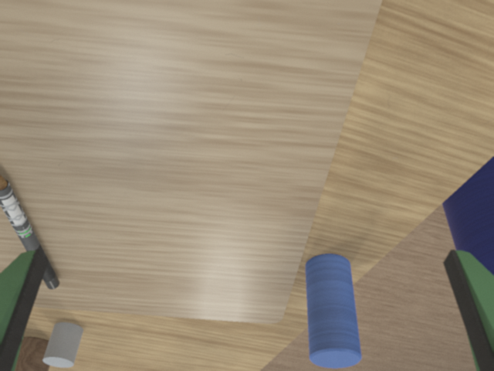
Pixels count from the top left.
* **sensor-to-cylinder near (x=63, y=345) distance:** 419 mm
* **the pen depth along approach from the fingertips:** 110 mm
* **lateral correction for the cylinder near (x=63, y=345):** left by 170 mm
* **gripper lateral delta to the spot at (x=336, y=250):** right by 63 mm
